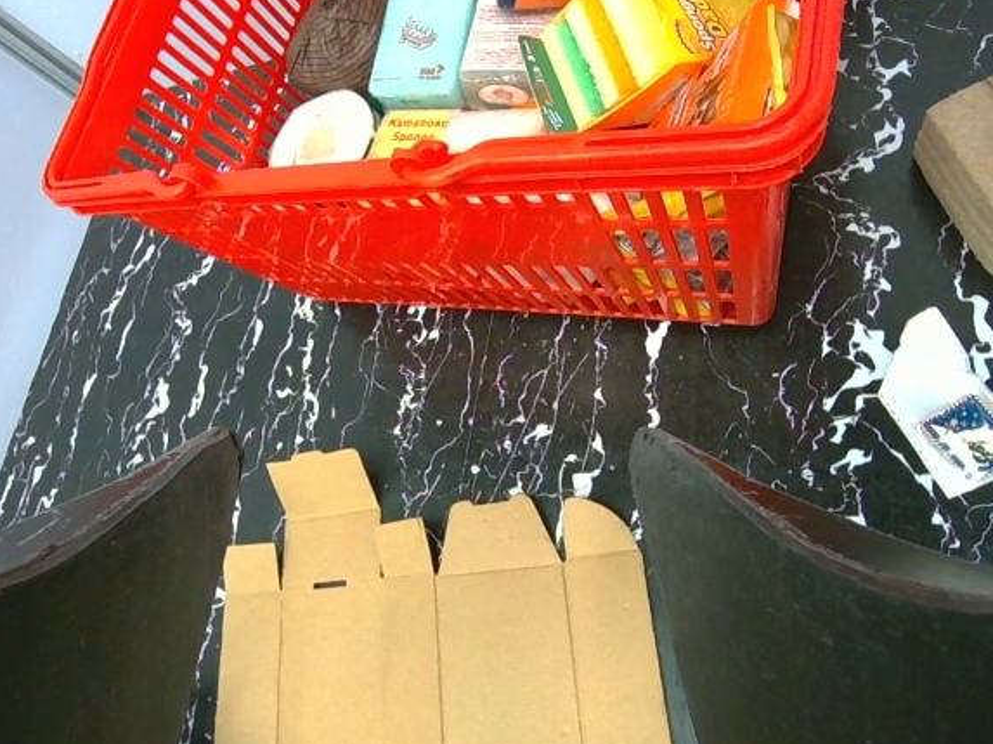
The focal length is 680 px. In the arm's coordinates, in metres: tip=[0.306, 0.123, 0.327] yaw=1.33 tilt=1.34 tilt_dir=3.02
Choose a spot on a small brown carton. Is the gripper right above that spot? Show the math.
Small brown carton: at (967, 153)
Going straight down, the gripper lands at: (696, 590)
Gap right in the image ≈ 0.184 m
Gap up in the image ≈ 0.206 m
Image right, in the arm's axes = (cos(yaw), sin(yaw)) = (cos(1.33), sin(1.33)) = (0.238, 0.971)
Image up, in the arm's axes = (-sin(yaw), cos(yaw)) = (-0.971, 0.238)
Move = gap right × image right + gap up × image up = 0.184 × (0.238, 0.971) + 0.206 × (-0.971, 0.238) = (-0.156, 0.228) m
Target = tip + move = (0.306, 0.123) + (-0.156, 0.228) = (0.150, 0.351) m
Distance to move = √((-0.156)² + 0.228²) = 0.276 m
Lined up (within 0.02 m)? 0.276 ≥ 0.02, so no
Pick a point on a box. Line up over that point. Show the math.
Box: at (458, 649)
Going straight down, the gripper lands at: (696, 590)
Gap right in the image ≈ -0.157 m
Gap up in the image ≈ -0.027 m
Image right, in the arm's axes = (cos(yaw), sin(yaw)) = (cos(1.33), sin(1.33)) = (0.238, 0.971)
Image up, in the arm's axes = (-sin(yaw), cos(yaw)) = (-0.971, 0.238)
Move = gap right × image right + gap up × image up = -0.157 × (0.238, 0.971) + (-0.027) × (-0.971, 0.238) = (-0.011, -0.159) m
Target = tip + move = (0.306, 0.123) + (-0.011, -0.159) = (0.295, -0.036) m
Distance to move = √((-0.011)² + (-0.159)²) = 0.159 m
Lined up to begin with (within 0.02 m)? 0.159 ≥ 0.02, so no
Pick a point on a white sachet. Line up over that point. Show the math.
White sachet: at (941, 394)
Going straight down, the gripper lands at: (696, 590)
Gap right in the image ≈ 0.145 m
Gap up in the image ≈ 0.091 m
Image right, in the arm's axes = (cos(yaw), sin(yaw)) = (cos(1.33), sin(1.33)) = (0.238, 0.971)
Image up, in the arm's axes = (-sin(yaw), cos(yaw)) = (-0.971, 0.238)
Move = gap right × image right + gap up × image up = 0.145 × (0.238, 0.971) + 0.091 × (-0.971, 0.238) = (-0.054, 0.162) m
Target = tip + move = (0.306, 0.123) + (-0.054, 0.162) = (0.252, 0.285) m
Distance to move = √((-0.054)² + 0.162²) = 0.171 m
Lined up to begin with (within 0.02 m)? 0.171 ≥ 0.02, so no
